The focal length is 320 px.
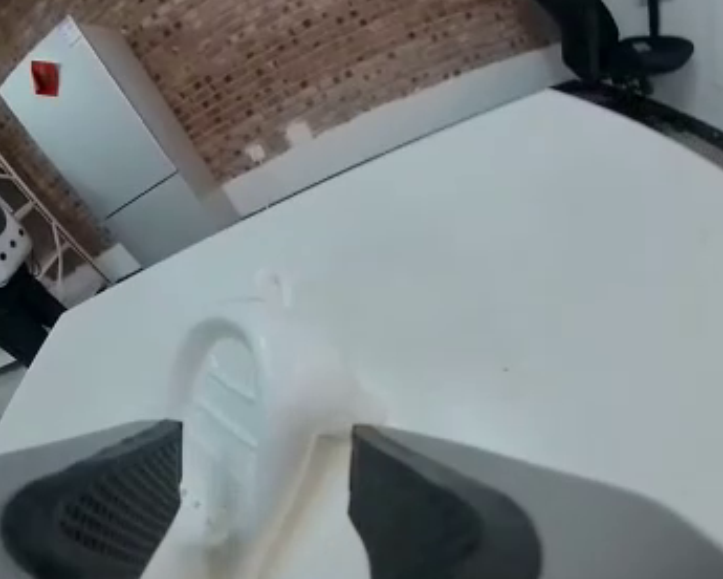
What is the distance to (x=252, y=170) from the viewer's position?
6.003ft

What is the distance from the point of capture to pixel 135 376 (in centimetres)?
24.1

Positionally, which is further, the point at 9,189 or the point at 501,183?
the point at 9,189

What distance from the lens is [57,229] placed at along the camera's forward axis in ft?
5.06

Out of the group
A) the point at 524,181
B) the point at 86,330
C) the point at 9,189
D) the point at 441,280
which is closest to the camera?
the point at 441,280

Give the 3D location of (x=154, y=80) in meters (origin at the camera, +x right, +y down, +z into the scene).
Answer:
(-1.108, -1.208, 1.293)

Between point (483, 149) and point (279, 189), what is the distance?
1851mm

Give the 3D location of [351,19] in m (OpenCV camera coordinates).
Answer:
(0.033, -1.446, 1.396)

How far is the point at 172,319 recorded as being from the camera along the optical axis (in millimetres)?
281

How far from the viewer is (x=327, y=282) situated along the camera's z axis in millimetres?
253

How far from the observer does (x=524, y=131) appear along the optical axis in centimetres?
30.3

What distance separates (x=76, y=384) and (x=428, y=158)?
465 mm

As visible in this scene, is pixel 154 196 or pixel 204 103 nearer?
pixel 154 196

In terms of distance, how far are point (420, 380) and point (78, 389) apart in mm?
346

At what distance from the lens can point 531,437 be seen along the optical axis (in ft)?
0.49

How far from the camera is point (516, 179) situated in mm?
264
